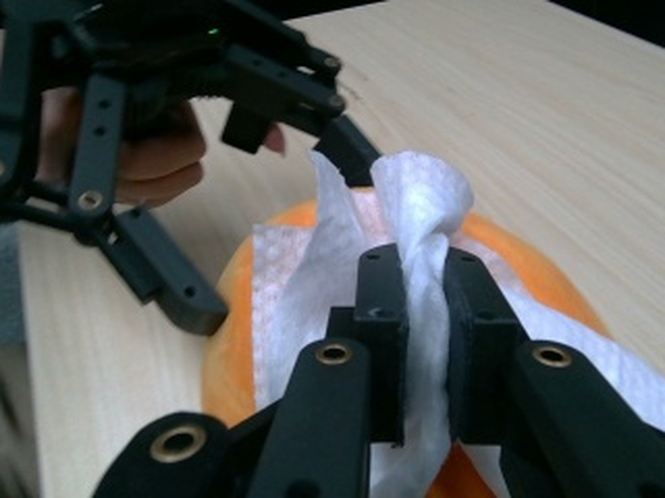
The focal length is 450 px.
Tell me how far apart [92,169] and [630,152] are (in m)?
0.35

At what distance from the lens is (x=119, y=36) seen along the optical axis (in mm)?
159

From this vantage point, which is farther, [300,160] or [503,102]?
[503,102]

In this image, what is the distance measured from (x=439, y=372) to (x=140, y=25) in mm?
157

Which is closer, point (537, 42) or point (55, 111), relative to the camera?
point (55, 111)

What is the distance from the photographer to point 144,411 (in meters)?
0.20

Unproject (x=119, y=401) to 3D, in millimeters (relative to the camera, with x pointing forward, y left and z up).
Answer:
(209, 94, -68)

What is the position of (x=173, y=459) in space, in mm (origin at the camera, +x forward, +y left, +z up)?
(54, 18, -24)

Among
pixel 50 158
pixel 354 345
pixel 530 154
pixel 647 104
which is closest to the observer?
pixel 354 345

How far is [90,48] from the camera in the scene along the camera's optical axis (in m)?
0.15

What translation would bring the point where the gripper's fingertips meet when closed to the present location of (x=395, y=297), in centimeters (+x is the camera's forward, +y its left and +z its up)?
(-3.5, 0.8, -0.2)

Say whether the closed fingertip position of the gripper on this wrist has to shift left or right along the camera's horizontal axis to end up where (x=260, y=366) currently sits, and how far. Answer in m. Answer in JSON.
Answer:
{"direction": "left", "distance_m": 0.035}

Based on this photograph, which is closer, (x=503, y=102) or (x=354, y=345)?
(x=354, y=345)

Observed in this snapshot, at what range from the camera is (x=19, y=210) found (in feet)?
0.47

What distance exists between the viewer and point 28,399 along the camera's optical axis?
31.8cm

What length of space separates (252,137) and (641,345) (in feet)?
0.70

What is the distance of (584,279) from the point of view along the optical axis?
241 millimetres

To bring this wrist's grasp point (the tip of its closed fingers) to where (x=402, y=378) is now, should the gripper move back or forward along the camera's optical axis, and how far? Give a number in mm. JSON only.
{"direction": "back", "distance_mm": 38}

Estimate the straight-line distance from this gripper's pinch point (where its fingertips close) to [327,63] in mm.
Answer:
124

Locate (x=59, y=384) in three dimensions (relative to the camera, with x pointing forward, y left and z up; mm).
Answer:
(217, 124, -62)

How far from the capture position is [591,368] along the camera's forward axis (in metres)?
0.06

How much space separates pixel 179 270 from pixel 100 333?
126mm

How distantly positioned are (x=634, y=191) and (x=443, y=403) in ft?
0.95

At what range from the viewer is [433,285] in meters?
0.09

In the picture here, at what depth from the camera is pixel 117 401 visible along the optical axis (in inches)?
8.25

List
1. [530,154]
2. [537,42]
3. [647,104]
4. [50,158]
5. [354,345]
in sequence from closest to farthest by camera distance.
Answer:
[354,345], [50,158], [530,154], [647,104], [537,42]

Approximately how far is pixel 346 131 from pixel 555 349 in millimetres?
137
